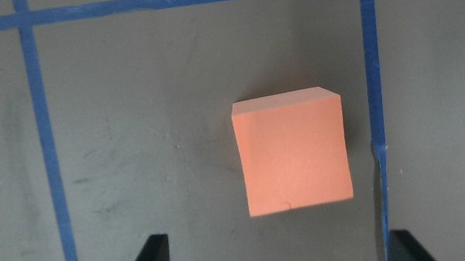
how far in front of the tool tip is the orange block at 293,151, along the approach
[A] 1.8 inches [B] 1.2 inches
[A] 1.8 inches
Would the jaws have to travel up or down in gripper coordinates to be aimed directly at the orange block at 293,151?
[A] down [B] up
[B] up
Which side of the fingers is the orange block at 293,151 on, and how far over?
Right 0.5 inches
